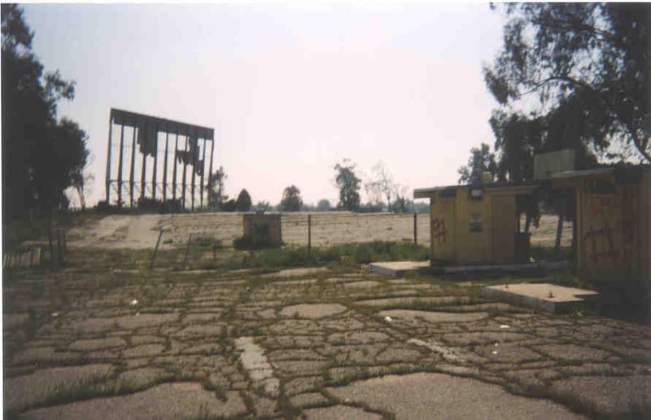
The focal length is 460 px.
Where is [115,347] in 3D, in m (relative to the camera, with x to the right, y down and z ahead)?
(-2.24, 1.47, 4.93)

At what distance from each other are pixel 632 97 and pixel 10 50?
50.6ft

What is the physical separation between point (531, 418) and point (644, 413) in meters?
0.78

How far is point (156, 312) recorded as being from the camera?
22.2 feet

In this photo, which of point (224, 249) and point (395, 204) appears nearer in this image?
point (224, 249)

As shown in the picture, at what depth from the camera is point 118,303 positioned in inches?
300

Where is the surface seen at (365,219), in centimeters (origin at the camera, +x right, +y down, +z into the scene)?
(250, 58, 2859)

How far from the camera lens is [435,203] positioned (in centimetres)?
1239

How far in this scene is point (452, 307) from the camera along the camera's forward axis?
6.88 meters

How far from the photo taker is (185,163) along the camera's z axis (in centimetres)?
3716

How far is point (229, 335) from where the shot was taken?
531cm

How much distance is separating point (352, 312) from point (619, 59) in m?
12.7

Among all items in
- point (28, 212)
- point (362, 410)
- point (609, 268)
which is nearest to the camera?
point (362, 410)

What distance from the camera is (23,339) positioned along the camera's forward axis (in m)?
5.30

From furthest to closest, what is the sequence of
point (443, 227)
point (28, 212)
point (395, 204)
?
point (395, 204)
point (28, 212)
point (443, 227)

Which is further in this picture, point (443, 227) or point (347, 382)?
point (443, 227)

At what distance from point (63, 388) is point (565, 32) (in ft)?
53.5

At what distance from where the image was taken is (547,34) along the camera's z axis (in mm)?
15352

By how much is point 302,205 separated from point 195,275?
53.8m

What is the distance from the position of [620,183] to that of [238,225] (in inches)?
900

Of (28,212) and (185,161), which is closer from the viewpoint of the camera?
(28,212)

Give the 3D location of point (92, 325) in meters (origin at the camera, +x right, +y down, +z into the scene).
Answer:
(-3.06, 1.51, 6.05)

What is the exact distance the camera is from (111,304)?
7477mm
